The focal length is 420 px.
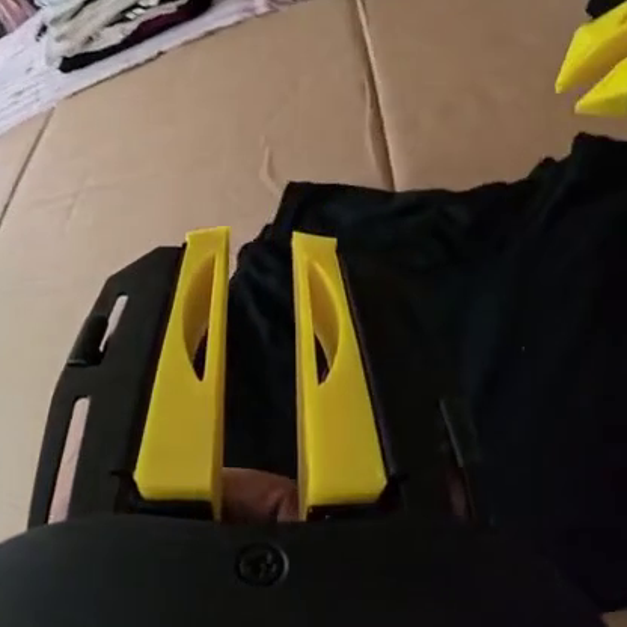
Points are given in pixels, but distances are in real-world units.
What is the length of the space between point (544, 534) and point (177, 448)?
21.4cm

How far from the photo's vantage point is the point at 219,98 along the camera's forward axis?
47.7cm

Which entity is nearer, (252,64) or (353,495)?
(353,495)

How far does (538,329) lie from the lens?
0.747 feet

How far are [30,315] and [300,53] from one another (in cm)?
46.7

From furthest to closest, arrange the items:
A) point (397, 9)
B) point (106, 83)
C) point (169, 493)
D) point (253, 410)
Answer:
point (106, 83) > point (397, 9) > point (253, 410) > point (169, 493)

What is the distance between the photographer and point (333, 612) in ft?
0.16

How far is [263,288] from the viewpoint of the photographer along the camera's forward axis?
0.31 m

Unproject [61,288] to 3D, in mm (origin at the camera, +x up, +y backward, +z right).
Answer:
(20, -433, -289)

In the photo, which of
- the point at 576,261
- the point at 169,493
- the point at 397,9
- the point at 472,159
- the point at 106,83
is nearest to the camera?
the point at 169,493

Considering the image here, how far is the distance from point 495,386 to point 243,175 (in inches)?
12.14

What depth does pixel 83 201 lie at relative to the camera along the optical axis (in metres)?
0.48

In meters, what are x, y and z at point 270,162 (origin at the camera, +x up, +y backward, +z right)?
(0.152, -0.407, -0.041)

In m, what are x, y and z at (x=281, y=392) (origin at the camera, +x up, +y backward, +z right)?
(-0.053, -0.285, -0.021)

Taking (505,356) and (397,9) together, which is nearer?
(505,356)

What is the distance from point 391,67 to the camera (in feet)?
1.35

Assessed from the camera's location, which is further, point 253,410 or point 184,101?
point 184,101

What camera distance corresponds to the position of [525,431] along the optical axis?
0.22m

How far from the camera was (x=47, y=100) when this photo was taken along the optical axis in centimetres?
70.9

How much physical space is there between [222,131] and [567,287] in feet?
1.28

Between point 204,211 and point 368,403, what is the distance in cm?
36.6

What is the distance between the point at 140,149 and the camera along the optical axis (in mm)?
488

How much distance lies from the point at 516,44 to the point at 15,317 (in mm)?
664
